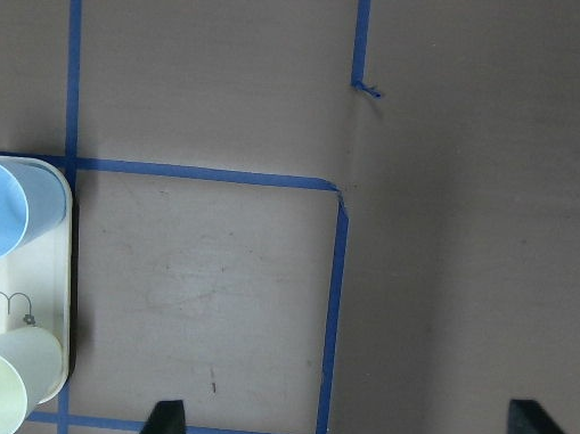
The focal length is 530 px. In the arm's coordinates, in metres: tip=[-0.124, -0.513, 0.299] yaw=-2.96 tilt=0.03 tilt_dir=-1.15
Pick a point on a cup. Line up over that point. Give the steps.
Cup: at (0, 377)
Where the gripper would land: (330, 256)
Gap right in the picture: about -0.294 m
Gap up in the picture: about -0.101 m
Picture right, in the arm's axes = (cos(yaw), sin(yaw)) = (cos(-2.96), sin(-2.96)) = (-0.984, -0.181)
Picture up, in the arm's axes = (-sin(yaw), cos(yaw)) = (0.181, -0.984)
Move = gap right * picture right + gap up * picture up = -0.294 * (-0.984, -0.181) + (-0.101) * (0.181, -0.984) = (0.271, 0.153) m
Target = tip + move = (-0.124, -0.513) + (0.271, 0.153) = (0.147, -0.360) m
Distance to move = sqrt(0.271^2 + 0.153^2) = 0.311 m
Lined up already (within 0.02 m)? 0.311 >= 0.02, so no
